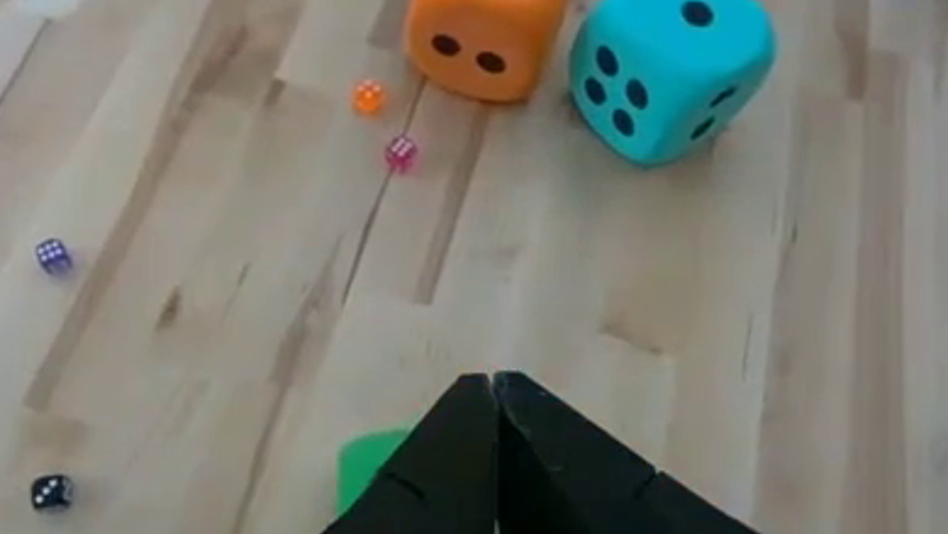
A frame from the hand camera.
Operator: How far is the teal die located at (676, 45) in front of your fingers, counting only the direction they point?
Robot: 0.318 m
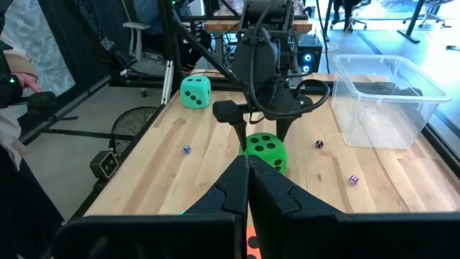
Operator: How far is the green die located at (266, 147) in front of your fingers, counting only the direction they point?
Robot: 0.313 m
